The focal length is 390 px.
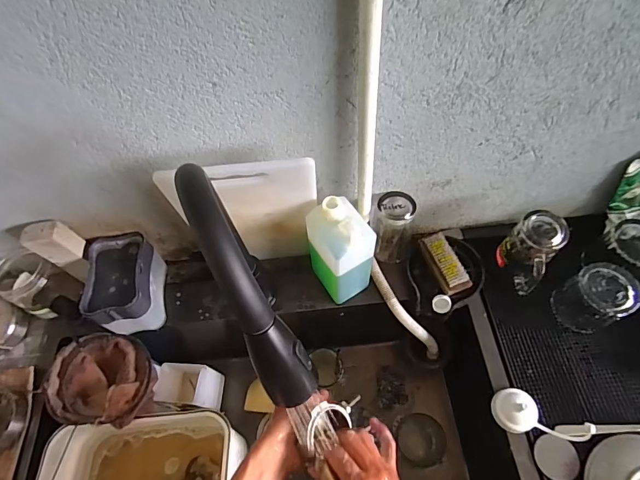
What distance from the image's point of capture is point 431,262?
0.660 meters

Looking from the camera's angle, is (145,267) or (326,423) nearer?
(326,423)

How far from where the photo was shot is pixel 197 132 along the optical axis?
18.55 inches

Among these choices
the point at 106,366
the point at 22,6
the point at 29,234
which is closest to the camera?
the point at 22,6

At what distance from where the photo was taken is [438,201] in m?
0.658

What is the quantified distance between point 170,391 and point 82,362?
0.569ft

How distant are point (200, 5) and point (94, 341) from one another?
0.547 metres

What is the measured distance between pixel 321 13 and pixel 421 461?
0.759 m

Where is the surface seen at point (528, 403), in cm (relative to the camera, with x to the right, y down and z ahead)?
(30.1, 23.6, 55.8)

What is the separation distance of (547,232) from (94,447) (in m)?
0.845

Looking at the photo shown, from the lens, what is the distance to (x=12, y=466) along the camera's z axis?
0.573 meters

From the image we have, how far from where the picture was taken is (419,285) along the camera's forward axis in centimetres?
66.2

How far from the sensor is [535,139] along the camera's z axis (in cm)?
54.6

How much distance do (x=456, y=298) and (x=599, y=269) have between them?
0.214 metres

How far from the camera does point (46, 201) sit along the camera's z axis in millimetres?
562

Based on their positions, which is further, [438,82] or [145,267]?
[145,267]

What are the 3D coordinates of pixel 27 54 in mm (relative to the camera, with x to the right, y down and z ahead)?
(-278, -176, 367)

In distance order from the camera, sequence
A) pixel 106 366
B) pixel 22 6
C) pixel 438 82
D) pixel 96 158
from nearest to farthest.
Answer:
pixel 22 6 < pixel 438 82 < pixel 96 158 < pixel 106 366

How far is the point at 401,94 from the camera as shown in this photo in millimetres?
453

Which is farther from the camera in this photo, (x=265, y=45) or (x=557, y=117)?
(x=557, y=117)

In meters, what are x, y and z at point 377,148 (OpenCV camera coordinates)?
(0.078, -0.124, 0.529)

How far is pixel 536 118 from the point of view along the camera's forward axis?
0.511 meters

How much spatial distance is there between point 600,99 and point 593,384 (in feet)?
1.380
